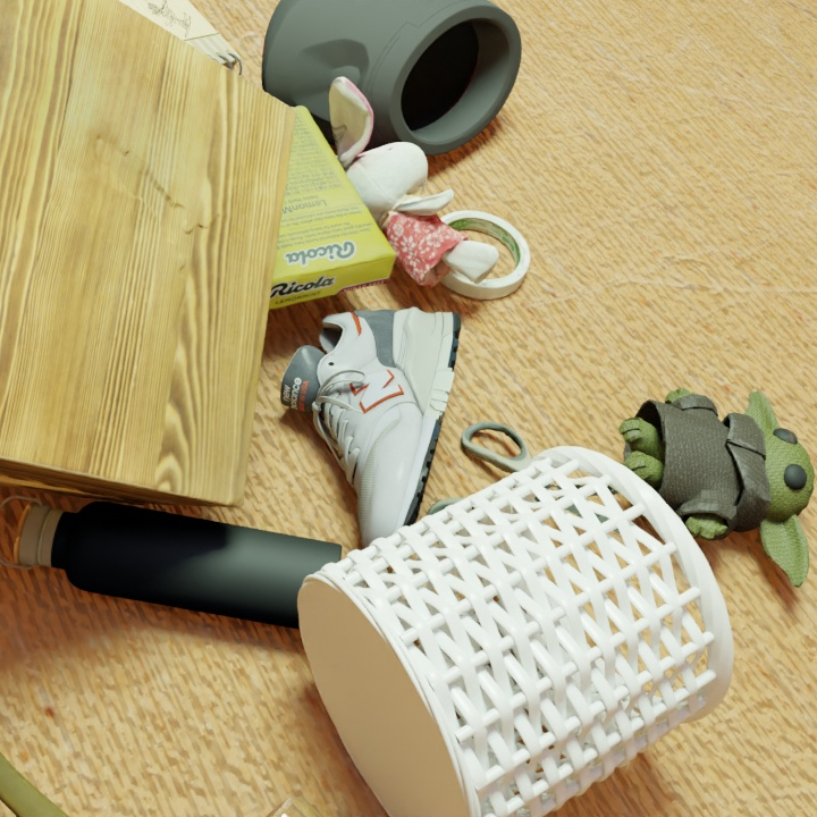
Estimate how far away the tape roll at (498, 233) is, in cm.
93.7
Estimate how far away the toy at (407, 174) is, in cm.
88.1
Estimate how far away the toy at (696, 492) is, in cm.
80.0
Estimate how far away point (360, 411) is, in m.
0.738
